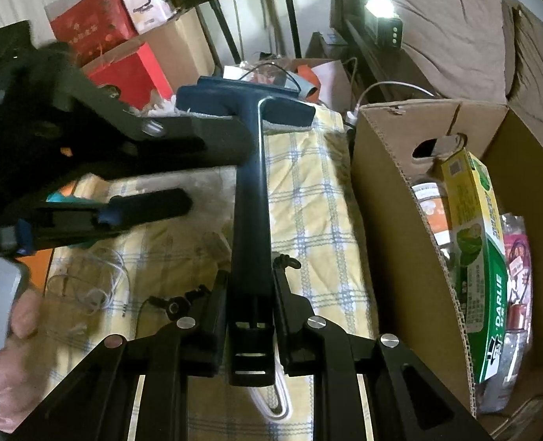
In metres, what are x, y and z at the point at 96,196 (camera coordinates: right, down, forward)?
(-0.230, -0.030, 0.256)

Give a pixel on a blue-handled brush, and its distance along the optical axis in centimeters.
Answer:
[251, 189], 13.7 centimeters

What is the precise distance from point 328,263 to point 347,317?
0.044 meters

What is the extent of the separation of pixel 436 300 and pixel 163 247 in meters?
0.217

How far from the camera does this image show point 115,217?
113 mm

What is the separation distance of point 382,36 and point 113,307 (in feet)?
2.045

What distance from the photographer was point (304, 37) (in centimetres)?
79.6

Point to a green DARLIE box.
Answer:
(483,268)

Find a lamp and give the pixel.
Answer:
(379,7)

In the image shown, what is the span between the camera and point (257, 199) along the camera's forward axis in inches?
5.26

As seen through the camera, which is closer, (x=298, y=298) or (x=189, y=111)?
(x=298, y=298)

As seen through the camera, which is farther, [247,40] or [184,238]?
[247,40]

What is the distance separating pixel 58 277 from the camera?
0.664ft

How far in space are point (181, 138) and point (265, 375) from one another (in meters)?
0.098

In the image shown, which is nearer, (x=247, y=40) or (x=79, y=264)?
(x=79, y=264)

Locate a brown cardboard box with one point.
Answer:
[405, 173]

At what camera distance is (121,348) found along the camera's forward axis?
0.059 meters

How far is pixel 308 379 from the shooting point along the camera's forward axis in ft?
0.454

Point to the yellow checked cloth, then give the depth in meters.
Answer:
(318, 197), 0.204 meters

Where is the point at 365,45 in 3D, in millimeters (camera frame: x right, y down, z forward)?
(225, -390, 413)

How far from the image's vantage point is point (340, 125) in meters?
0.270

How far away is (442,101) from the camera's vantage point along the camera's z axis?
176 mm
